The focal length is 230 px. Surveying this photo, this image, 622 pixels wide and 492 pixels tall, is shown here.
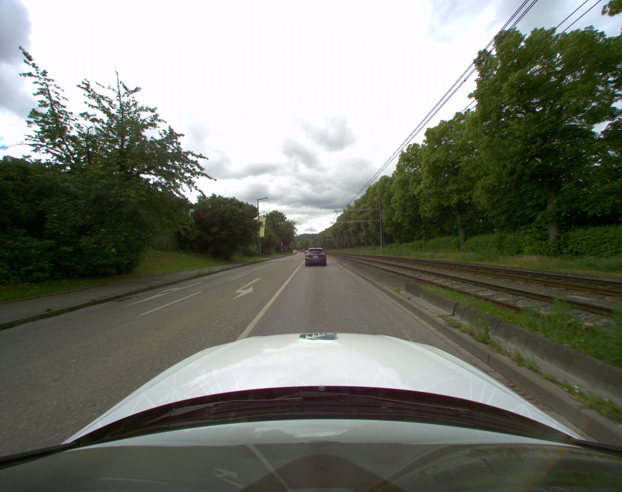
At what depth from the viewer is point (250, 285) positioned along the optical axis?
31.5 feet

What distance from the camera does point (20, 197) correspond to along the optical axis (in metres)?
9.32

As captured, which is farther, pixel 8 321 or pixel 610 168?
pixel 610 168

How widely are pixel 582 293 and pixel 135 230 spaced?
18328mm

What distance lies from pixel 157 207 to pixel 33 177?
172 inches

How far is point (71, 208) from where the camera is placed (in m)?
10.5

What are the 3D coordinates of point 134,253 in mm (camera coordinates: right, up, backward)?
(-10113, -479, -12986)

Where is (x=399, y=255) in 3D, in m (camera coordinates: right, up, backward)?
(10.11, -1.34, -28.01)

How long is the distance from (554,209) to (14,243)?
24938 mm

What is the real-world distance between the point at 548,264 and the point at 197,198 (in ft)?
101

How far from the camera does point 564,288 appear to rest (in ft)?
23.4

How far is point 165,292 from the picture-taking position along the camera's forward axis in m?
9.32

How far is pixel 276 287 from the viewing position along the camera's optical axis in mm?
8775

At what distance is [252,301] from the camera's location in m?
6.53

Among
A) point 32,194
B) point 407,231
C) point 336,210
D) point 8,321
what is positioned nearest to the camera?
point 8,321

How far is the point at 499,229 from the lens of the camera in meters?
18.9

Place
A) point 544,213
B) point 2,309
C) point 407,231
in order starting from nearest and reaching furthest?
point 2,309
point 544,213
point 407,231

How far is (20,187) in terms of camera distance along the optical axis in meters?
9.19

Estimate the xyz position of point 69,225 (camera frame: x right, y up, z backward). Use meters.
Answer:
(-11.59, 0.89, -10.97)

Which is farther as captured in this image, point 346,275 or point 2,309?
point 346,275

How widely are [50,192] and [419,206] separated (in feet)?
99.0

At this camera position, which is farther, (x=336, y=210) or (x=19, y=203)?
(x=336, y=210)

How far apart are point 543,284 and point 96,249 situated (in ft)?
59.6
